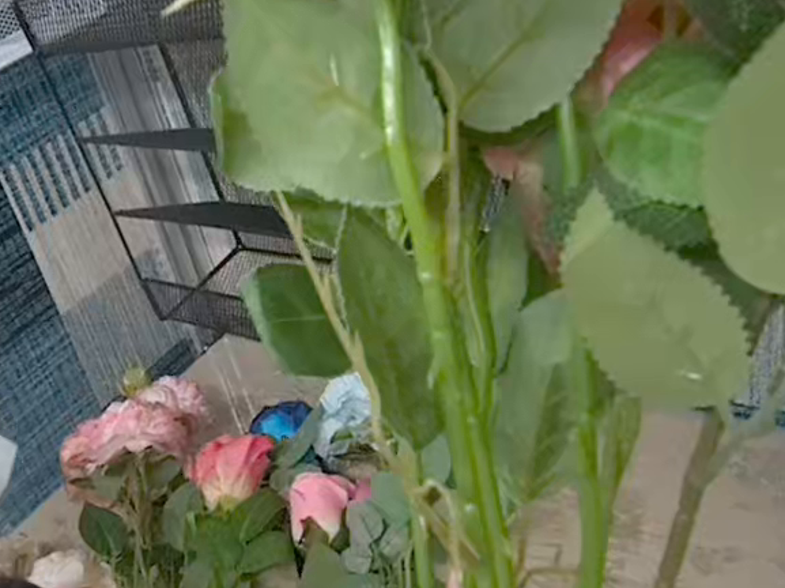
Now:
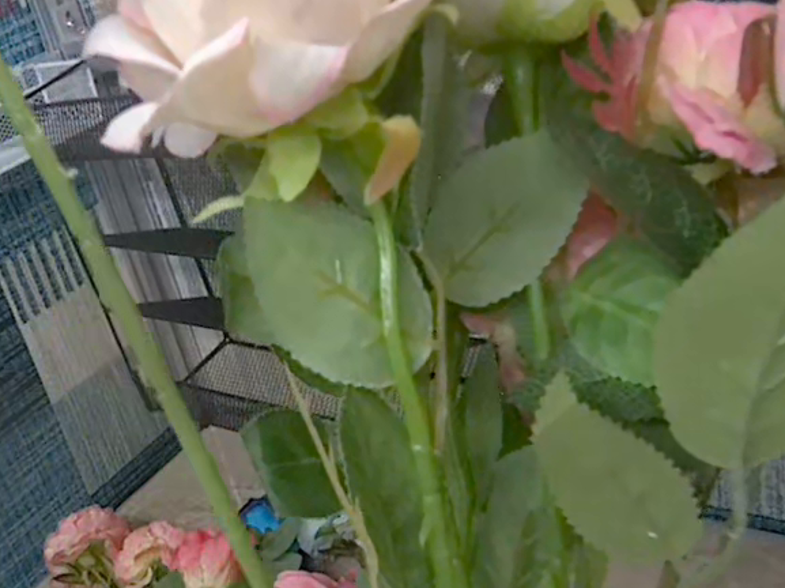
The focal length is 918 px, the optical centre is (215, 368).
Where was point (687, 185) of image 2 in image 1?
out of view
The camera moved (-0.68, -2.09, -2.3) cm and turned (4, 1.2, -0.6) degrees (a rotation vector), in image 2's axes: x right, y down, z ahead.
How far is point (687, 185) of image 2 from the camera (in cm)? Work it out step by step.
Same point in image 1: out of view, so can't triangulate
Depth ≈ 22.3 cm
